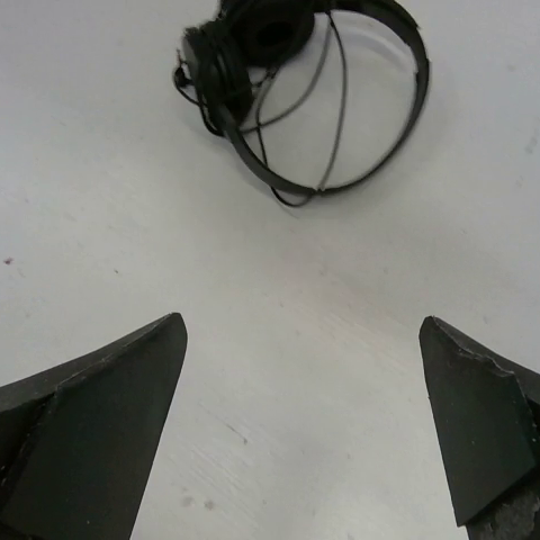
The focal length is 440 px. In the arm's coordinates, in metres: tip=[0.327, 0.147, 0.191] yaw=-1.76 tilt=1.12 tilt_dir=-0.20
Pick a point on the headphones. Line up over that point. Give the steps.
Headphones: pixel (269, 34)
Going straight down, the gripper lands at: (309, 354)
Gap right in the image: about -0.032 m
Gap up in the image: about 0.237 m
Image right, in the arm's axes = (cos(yaw), sin(yaw)) = (cos(-1.76), sin(-1.76)) = (-0.188, -0.982)
Image up, in the arm's axes = (-sin(yaw), cos(yaw)) = (0.982, -0.188)
Move = gap right * image right + gap up * image up = -0.032 * (-0.188, -0.982) + 0.237 * (0.982, -0.188) = (0.239, -0.013) m
Goal = tip + move = (0.327, 0.147) + (0.239, -0.013) = (0.566, 0.134) m
Distance to move = sqrt(0.239^2 + (-0.013)^2) = 0.239 m
Already lined up (within 0.02 m)? 0.239 >= 0.02, so no
